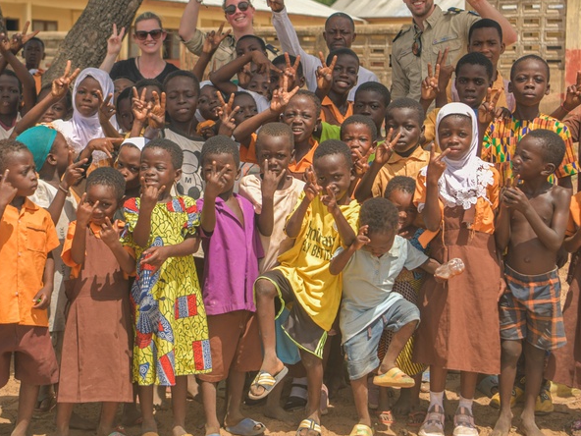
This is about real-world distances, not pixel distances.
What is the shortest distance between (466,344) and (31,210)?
6.86ft

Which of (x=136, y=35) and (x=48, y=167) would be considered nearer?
(x=48, y=167)

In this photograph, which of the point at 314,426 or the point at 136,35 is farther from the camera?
the point at 136,35

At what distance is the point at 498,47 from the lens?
17.1 ft

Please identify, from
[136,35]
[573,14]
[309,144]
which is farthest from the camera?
[573,14]

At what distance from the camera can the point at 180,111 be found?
4.84 meters

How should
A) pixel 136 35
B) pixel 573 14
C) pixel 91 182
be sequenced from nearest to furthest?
pixel 91 182 → pixel 136 35 → pixel 573 14

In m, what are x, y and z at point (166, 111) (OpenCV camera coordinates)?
(-0.70, -0.60, 5.03)

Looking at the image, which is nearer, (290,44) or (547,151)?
(547,151)

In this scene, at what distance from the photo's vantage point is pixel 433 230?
4.24 m

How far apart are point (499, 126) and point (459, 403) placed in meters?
1.43

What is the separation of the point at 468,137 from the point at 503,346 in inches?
39.5

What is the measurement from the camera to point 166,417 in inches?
178

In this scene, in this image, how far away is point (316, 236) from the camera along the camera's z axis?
13.9 ft

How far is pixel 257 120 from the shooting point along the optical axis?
15.7 feet

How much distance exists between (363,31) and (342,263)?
893cm

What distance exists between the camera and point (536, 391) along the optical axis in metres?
4.31

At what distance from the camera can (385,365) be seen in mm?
4232

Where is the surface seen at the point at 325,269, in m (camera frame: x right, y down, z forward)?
(0.16, 0.24, 4.23)

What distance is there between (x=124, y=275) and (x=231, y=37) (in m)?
3.00

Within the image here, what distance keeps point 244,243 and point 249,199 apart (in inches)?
8.7

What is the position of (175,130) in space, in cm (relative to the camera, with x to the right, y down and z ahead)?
(-63, -48, 487)

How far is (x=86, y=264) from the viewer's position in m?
4.01
